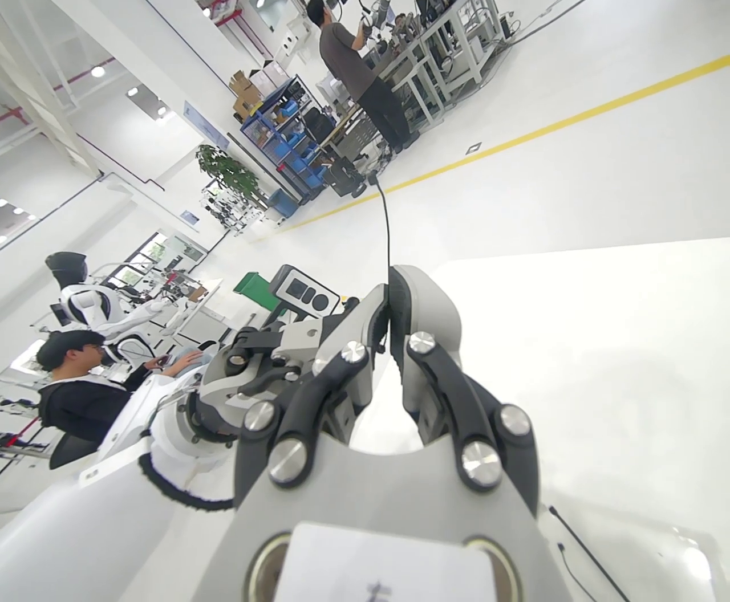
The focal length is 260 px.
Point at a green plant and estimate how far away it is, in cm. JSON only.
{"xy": [234, 176], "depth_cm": 488.5}
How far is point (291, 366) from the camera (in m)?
0.158
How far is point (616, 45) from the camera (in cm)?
195.2
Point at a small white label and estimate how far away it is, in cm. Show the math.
Position in the image: (331, 563)
Endpoints: (284, 562), (490, 562)
Apparent span = 490 - 284 = 206 px
Physical span ≈ 3.5 cm
Depth = focal length · physical span / apparent span = 260 · 3.5 / 206 = 4.4 cm
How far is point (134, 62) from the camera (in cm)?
363.9
